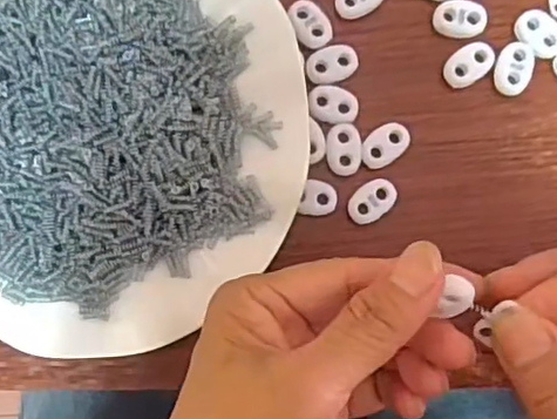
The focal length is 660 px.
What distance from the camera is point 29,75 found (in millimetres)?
289

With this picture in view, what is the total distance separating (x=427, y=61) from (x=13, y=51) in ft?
0.60

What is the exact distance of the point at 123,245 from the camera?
0.28 meters

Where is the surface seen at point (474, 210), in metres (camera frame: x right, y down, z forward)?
(0.086, 0.002, 0.309)

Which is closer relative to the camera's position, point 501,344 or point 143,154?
point 501,344

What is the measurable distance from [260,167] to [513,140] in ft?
0.38

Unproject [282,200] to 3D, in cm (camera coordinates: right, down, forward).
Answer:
(0.1, -0.3, 28.6)

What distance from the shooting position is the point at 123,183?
0.938 ft

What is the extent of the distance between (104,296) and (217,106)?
95 mm

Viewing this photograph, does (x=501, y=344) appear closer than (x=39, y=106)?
Yes

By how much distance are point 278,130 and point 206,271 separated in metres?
0.07

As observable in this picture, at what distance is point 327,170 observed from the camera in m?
0.31

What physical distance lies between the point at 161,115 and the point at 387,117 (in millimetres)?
101

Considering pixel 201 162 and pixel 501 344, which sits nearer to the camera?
pixel 501 344

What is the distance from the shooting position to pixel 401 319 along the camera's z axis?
20.4cm

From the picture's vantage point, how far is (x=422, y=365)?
223 millimetres

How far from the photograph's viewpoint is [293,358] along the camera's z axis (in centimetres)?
19.5

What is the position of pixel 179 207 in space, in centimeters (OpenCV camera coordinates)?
(-4.3, 0.0, 28.6)

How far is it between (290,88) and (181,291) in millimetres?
98

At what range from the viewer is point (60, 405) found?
15.30 inches

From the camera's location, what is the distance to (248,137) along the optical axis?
0.960ft
